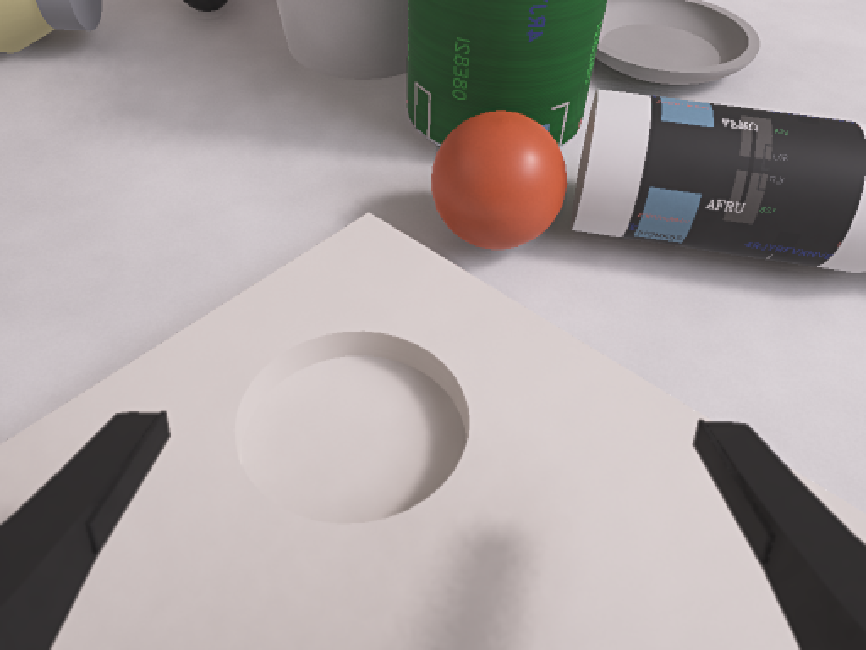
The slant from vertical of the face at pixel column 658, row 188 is 20 deg.
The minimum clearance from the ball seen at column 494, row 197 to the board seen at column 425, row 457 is 1.1 centimeters.
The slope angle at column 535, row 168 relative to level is 48 deg.
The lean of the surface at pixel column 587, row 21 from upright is 1 deg.
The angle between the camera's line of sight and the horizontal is 47 deg.
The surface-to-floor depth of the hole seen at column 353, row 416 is 0.9 centimeters.
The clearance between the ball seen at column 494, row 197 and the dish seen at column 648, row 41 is 9.0 centimeters.
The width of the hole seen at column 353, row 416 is 5.2 centimeters.
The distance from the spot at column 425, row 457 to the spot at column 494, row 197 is 7.3 centimeters.
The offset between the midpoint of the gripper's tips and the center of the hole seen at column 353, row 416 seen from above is 3.1 centimeters.
